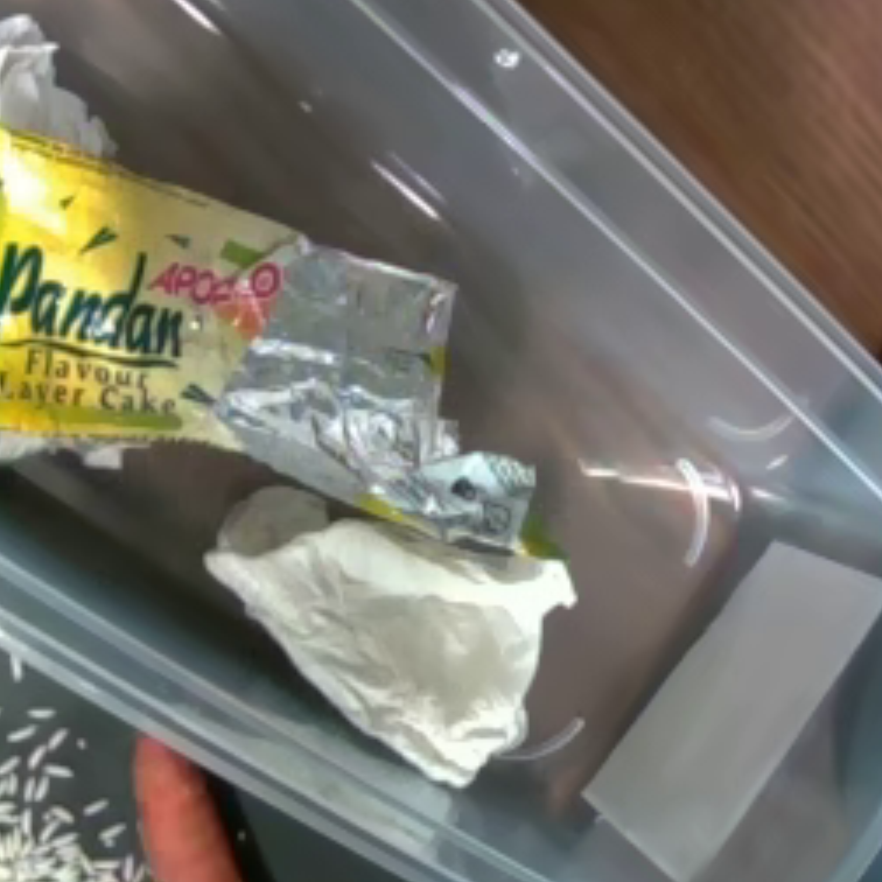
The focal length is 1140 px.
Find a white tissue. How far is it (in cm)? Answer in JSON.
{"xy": [400, 614], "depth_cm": 26.2}
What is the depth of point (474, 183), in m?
0.287
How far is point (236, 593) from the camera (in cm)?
26.0
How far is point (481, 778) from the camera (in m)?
0.317
